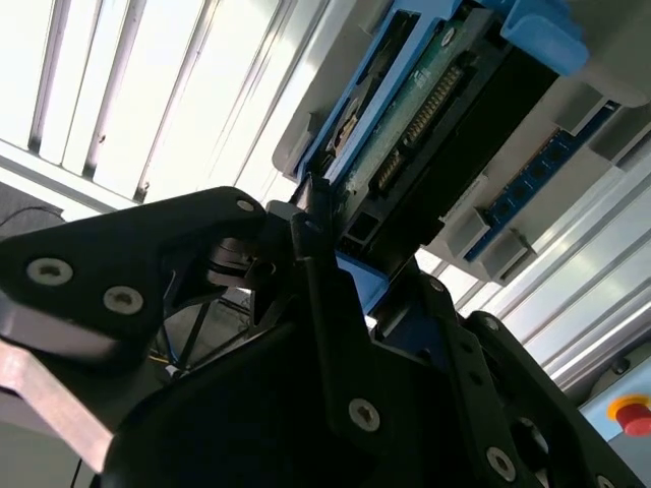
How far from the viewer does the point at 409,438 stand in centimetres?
7.2

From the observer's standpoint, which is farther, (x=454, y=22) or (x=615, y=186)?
(x=615, y=186)

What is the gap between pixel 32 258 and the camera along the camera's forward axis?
0.216ft

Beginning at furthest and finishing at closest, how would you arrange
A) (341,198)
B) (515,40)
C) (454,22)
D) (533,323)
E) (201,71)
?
(533,323) → (201,71) → (341,198) → (454,22) → (515,40)

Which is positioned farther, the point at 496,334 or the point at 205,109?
the point at 205,109

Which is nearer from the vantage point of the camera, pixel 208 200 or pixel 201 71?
pixel 208 200

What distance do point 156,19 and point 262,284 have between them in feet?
0.729

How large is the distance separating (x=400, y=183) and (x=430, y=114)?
0.064ft

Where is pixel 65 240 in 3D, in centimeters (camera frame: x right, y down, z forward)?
(-4.7, 0.0, 7.2)

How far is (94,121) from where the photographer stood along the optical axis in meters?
0.283

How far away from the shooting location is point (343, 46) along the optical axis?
247 mm

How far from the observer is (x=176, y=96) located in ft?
0.896

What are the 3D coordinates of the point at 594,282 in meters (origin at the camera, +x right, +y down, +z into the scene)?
(0.233, 0.034, 0.343)

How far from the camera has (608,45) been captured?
118mm

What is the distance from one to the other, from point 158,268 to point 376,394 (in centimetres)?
4.7

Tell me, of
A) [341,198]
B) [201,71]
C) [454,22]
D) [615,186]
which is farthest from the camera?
[615,186]

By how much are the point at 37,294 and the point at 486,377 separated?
8.6 centimetres

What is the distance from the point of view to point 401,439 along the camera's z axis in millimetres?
70

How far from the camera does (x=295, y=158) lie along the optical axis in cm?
27.4

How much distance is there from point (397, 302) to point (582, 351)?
13.99 inches

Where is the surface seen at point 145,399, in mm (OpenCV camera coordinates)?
(-27, 24, 60)

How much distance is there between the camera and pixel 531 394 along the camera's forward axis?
100mm

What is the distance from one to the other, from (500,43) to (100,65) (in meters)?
0.265
